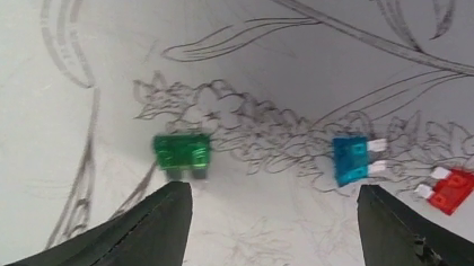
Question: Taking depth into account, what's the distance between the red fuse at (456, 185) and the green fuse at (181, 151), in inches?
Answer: ~4.1 in.

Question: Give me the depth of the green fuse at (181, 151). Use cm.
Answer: ~15.0 cm.

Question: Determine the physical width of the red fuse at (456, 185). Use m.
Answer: ~0.017 m.

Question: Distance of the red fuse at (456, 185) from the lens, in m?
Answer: ~0.170 m.

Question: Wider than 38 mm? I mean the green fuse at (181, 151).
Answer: Nope.

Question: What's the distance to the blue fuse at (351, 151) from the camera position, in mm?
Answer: ~156 mm.

